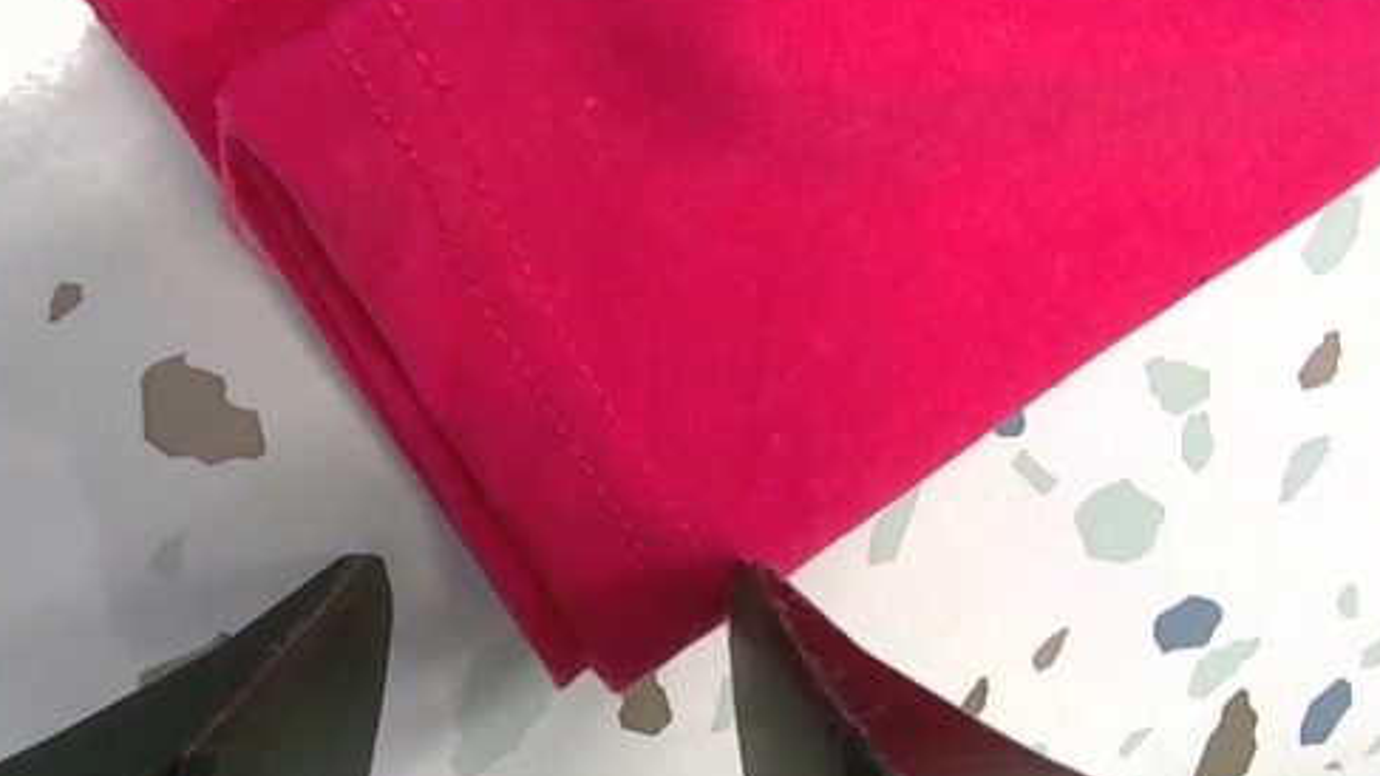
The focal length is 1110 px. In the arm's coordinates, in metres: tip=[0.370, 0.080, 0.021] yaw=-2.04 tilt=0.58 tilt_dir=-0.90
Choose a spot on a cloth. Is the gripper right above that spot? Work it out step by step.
Cloth: pixel (701, 188)
Where the gripper would land: (552, 574)
Error right in the image ~ 0.020 m
Error up in the image ~ 0.051 m
Image right, in the arm's axes = (cos(yaw), sin(yaw)) = (cos(-2.04), sin(-2.04)) = (-0.452, -0.892)
Image up, in the arm's axes = (-sin(yaw), cos(yaw)) = (0.892, -0.452)
Move = error right * image right + error up * image up = 0.020 * (-0.452, -0.892) + 0.051 * (0.892, -0.452) = (0.036, -0.041) m
Goal = tip + move = (0.370, 0.080) + (0.036, -0.041) = (0.406, 0.039) m
Length of the move = sqrt(0.036**2 + (-0.041)**2) = 0.055 m
Lined up (within 0.02 m)? 0.055 >= 0.02, so no
